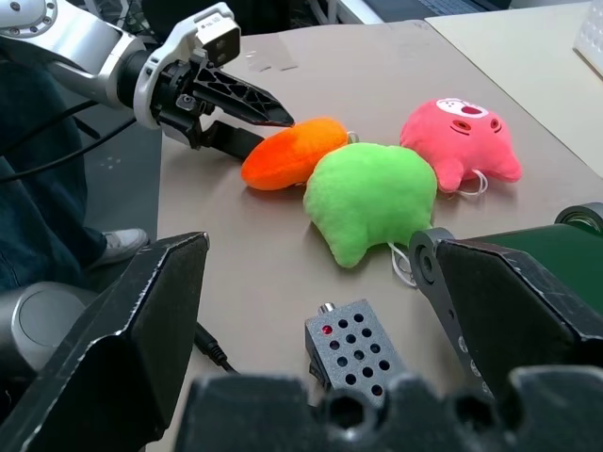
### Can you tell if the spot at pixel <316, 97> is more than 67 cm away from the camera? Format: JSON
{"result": false}

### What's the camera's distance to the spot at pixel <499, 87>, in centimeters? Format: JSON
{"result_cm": 44.2}

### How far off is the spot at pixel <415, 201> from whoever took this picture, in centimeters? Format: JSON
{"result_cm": 26.1}

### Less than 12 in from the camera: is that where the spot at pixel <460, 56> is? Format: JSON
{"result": false}

